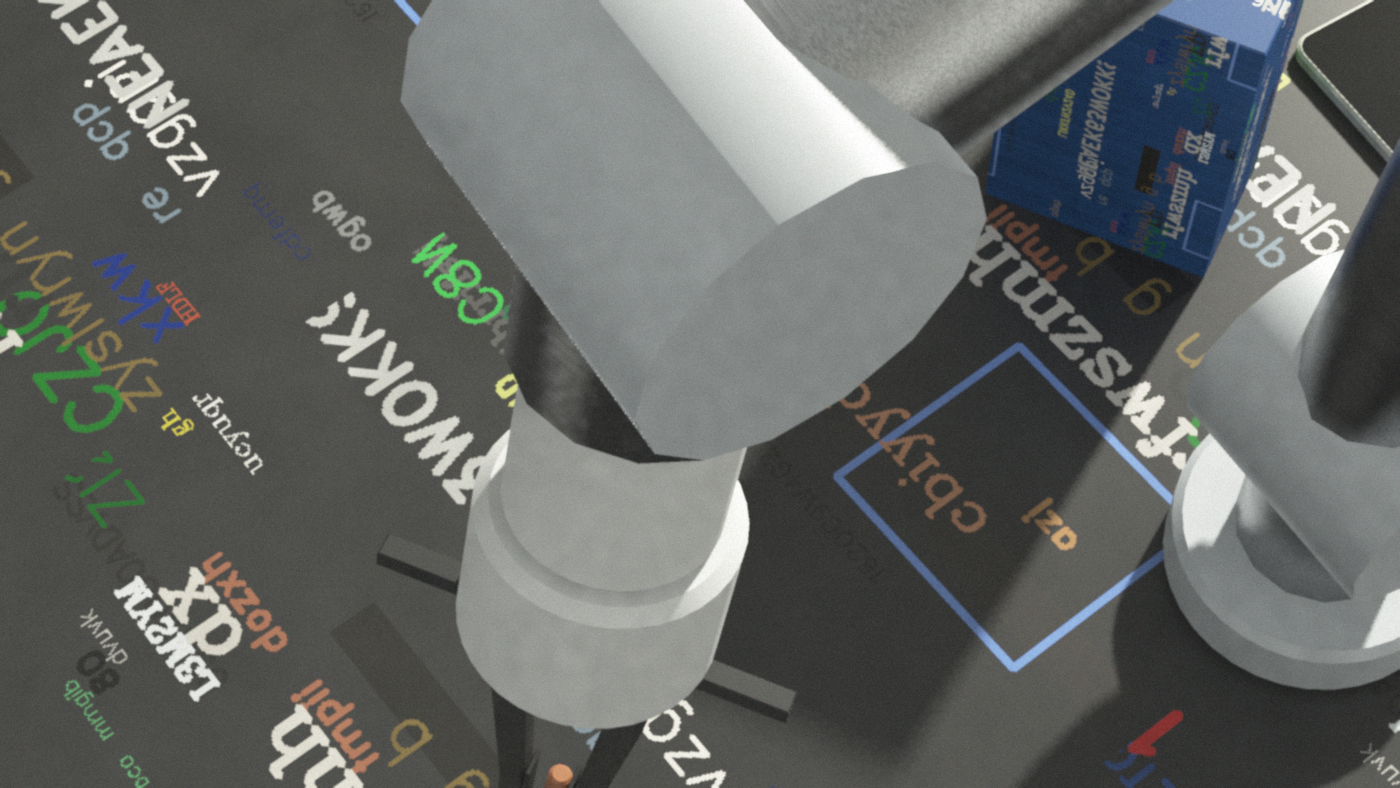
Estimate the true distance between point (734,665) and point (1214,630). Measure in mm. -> 203 millimetres.
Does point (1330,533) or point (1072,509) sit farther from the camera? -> Point (1072,509).
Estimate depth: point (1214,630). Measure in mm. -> 1124 millimetres.
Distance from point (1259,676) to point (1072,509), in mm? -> 109 millimetres.
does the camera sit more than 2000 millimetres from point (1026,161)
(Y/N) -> N.
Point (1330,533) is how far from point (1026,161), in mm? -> 270 millimetres.
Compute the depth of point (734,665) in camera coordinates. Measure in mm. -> 1139 millimetres.
